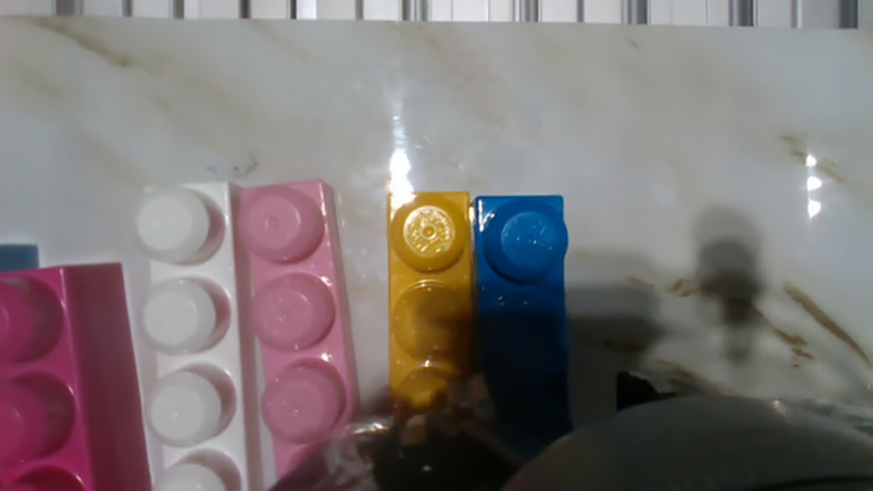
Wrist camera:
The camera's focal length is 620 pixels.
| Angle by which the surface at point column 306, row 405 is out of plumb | 86 deg |
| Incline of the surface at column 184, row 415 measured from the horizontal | 4 deg |
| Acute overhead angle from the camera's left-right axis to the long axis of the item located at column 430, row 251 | 90 deg |
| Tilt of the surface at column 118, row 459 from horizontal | 86 deg |
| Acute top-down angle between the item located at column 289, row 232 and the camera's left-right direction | 82 deg |
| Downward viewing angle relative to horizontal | 88 deg |
